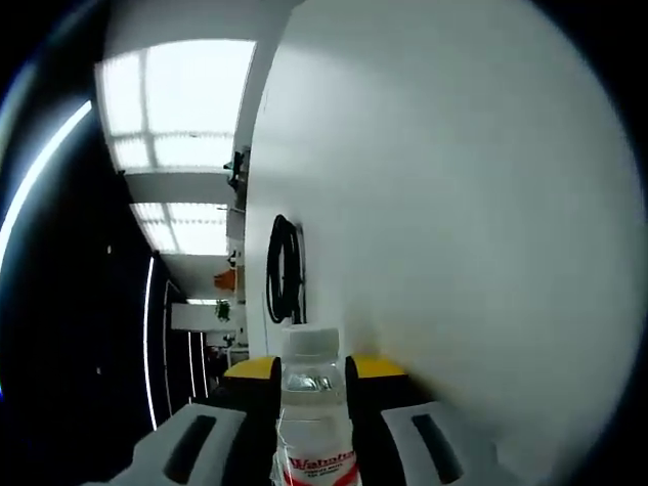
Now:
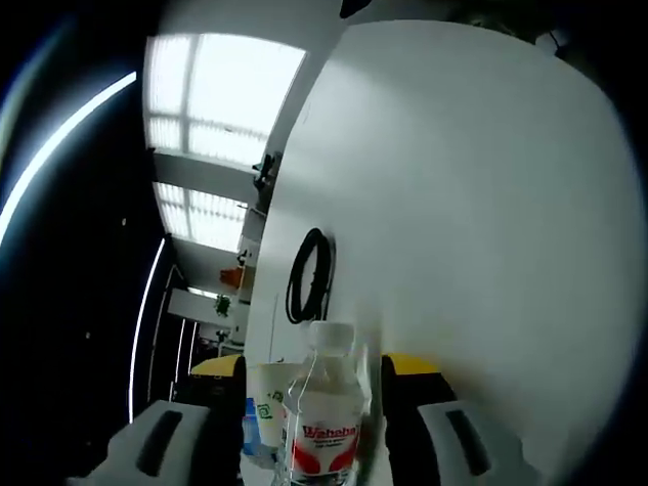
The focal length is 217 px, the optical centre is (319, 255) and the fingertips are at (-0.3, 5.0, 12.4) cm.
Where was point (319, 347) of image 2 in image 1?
[290, 356]
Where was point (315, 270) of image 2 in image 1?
[285, 262]
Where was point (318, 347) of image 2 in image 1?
[289, 356]
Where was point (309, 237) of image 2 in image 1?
[276, 226]
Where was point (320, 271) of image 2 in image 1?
[290, 261]
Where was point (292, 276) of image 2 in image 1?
[269, 271]
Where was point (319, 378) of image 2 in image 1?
[297, 392]
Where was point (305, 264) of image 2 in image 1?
[279, 256]
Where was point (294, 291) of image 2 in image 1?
[273, 286]
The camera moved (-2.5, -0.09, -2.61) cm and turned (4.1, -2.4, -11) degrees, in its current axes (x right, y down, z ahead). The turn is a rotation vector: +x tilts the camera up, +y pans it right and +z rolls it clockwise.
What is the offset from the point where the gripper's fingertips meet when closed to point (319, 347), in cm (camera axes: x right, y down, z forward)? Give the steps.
Same point in image 1: (290, 356)
Lens distortion: too large to triangulate
Estimated depth ≈ 14.2 cm
Right of the camera ≈ 0.0 cm
Down from the camera ≈ 6.4 cm
Offset = (right, down, depth) - fingertips = (0.0, 6.4, 14.2) - (-0.3, 5.0, 12.4) = (0.3, 1.4, 1.8) cm
Is that point where the fingertips would close? no
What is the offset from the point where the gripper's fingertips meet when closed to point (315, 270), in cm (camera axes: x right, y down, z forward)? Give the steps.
Same point in image 1: (285, 262)
Lens distortion: small
With the camera's turn undone = (285, 262) rotated by (-4.1, 2.4, 11) degrees = (292, 272)
Parallax in x = 292 - 315 = -23 px
Pixels from centre = 292 - 319 = -27 px
Depth = (focal length · move right - pixels from centre · move ahead) / parallax = (217 · (-2.5) - (-27) · (-2.61)) / (-23) = (-542.5 - 70.47) / (-23) = -612.97 / (-23) = 26.7 cm
Right of the camera = (x - centre x) · depth / focal length = (315 - 319) · 26.7 / 217 = -0.5 cm
Down from the camera = (y - centre y) · depth / focal length = (270 - 255) · 26.7 / 217 = 1.8 cm
Offset = (right, down, depth) - fingertips = (-0.5, 1.8, 26.7) - (-0.3, 5.0, 12.4) = (-0.2, -3.2, 14.3) cm
Is that point where the fingertips would close? no
